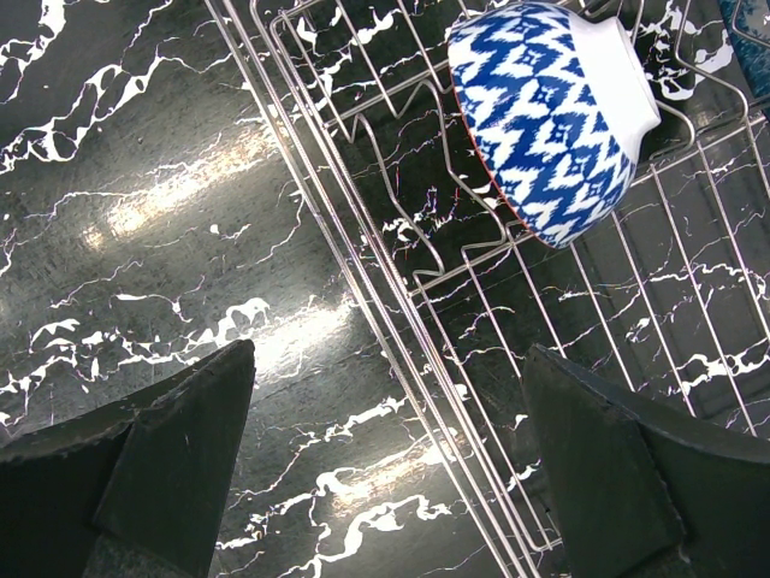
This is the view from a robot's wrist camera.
tcp to the dish rack at (282, 54) along the approach axis, how far
Measure in inches. Reply in plain English. The dish rack at (282, 54) lies ahead of the gripper tips, along the gripper axis, by 8.4 inches.
tcp to the blue-and-white zigzag-patterned ceramic bowl at (555, 95) along the approach axis, how far
Measure in inches. Reply in plain English. The blue-and-white zigzag-patterned ceramic bowl at (555, 95) lies ahead of the gripper tips, along the gripper axis, by 3.4 inches.
The blue-and-white zigzag-patterned ceramic bowl at (555, 95) - right of the hand or not? (yes/no) Yes
Relative to the gripper, how far over to the left or right is the dish rack at (282, 54), in inches? Reply in plain English. Taken left-right from the claw, the dish rack at (282, 54) is located 2.5 inches to the left.
